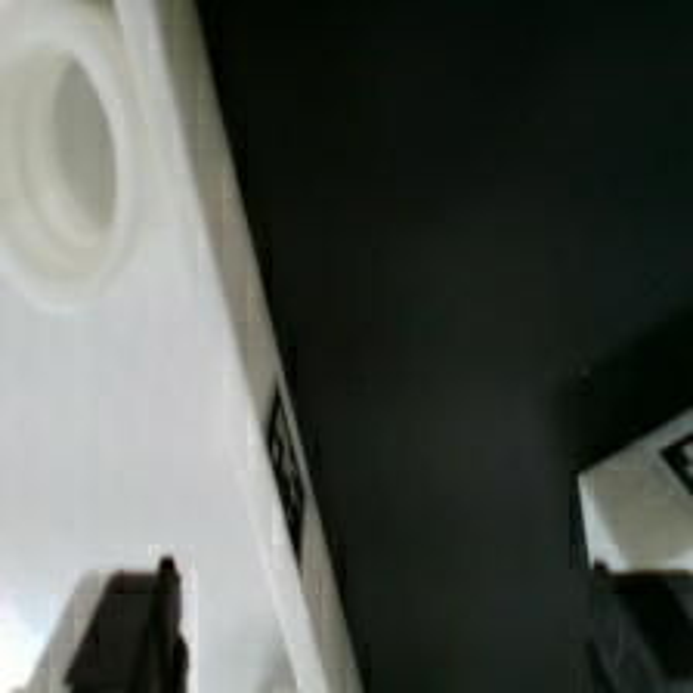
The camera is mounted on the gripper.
### Is the surface at <112, 239> or the surface at <465, 440> the nearer one?
(A) the surface at <112, 239>
(B) the surface at <465, 440>
(A) the surface at <112, 239>

### How far does the surface at <459, 530> lie from the point of view of this shot?
(A) 7.7 cm
(B) 14.8 cm
(C) 28.4 cm
(B) 14.8 cm

### Is it the case that the surface at <338, 320> lies farther from the camera than the surface at <211, 329>?
(A) Yes
(B) No
(A) Yes

### How far away from the viewer does the surface at <146, 156> sit?
(A) 2.1 cm
(B) 3.7 cm
(C) 6.6 cm
(D) 11.8 cm
(D) 11.8 cm

### does the camera sit more than 20 cm from the surface at <245, 205>
(A) Yes
(B) No
(B) No

### How far apart, point to point, are the surface at <338, 320> and the surface at <465, 440>?
(A) 4.2 cm
(B) 9.2 cm
(C) 20.0 cm
(D) 43.4 cm
(A) 4.2 cm

